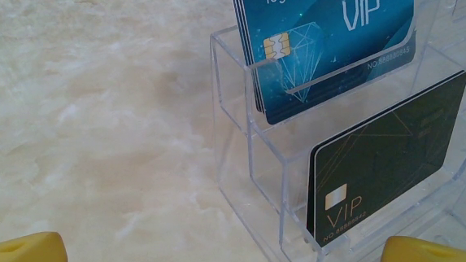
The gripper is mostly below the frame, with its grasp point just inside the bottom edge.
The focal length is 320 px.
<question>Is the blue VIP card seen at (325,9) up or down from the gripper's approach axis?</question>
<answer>Up.</answer>
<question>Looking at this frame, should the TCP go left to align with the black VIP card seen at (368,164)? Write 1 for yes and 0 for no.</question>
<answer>0</answer>
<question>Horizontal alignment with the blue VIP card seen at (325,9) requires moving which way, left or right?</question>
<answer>Right.</answer>
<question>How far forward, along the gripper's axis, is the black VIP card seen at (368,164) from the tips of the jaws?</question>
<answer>3.9 cm.</answer>
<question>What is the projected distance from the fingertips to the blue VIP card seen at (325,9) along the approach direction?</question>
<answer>6.0 cm.</answer>
